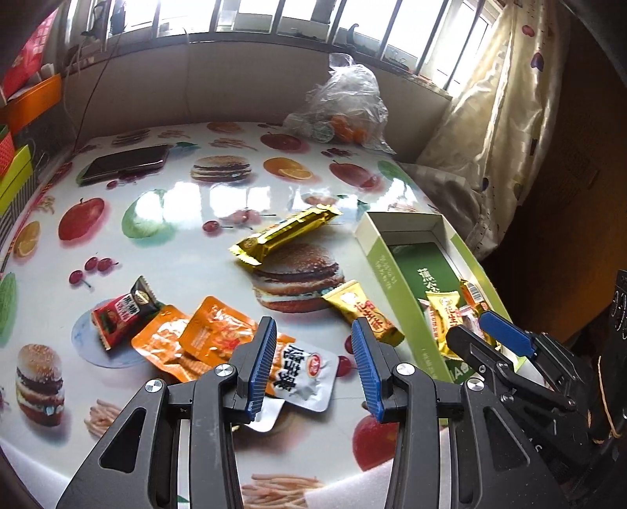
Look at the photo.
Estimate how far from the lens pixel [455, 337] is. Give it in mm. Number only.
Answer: 136
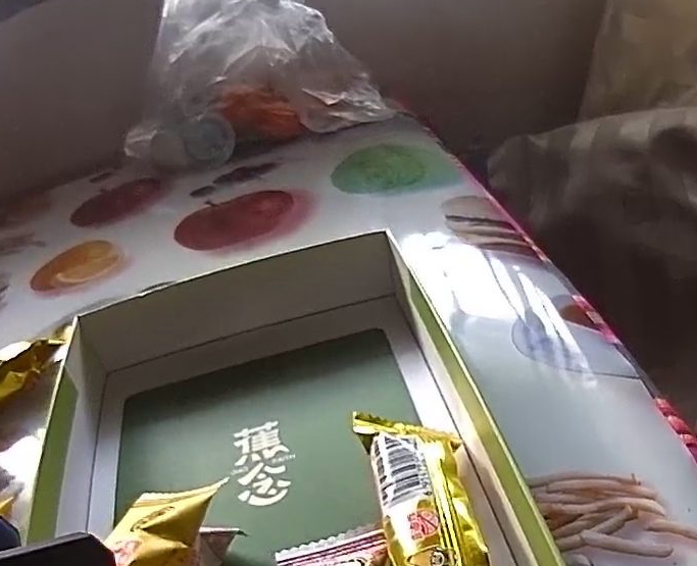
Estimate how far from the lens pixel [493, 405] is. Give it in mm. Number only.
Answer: 224
